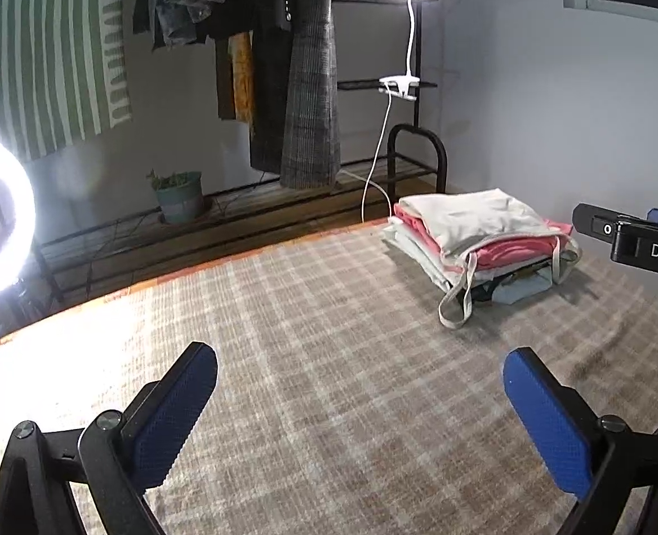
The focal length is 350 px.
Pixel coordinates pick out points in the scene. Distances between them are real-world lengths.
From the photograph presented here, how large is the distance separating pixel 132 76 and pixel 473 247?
1375 millimetres

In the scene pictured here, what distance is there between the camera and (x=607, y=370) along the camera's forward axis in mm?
330

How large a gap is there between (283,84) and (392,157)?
2.329 ft

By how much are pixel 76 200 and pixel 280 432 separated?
58.55 inches

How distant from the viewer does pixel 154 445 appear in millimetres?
67

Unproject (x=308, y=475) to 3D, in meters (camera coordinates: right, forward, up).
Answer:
(-0.023, 0.285, -0.197)

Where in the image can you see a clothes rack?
(417,34)

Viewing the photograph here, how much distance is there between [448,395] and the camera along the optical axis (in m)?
0.350

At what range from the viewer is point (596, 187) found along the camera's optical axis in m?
0.883

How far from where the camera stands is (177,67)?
3.689 feet

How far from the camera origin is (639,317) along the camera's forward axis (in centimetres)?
39.1

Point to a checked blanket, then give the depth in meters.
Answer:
(328, 344), 0.428 meters

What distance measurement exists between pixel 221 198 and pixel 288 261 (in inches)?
23.52

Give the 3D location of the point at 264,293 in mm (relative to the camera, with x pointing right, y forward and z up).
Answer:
(-98, 520, -40)

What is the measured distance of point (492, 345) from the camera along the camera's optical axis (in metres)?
0.400

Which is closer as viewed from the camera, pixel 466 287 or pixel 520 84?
pixel 466 287

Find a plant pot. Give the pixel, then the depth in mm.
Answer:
(179, 195), 902 mm

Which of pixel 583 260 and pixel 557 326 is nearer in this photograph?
pixel 557 326

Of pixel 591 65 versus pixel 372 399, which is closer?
pixel 372 399

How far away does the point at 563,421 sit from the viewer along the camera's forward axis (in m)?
0.065
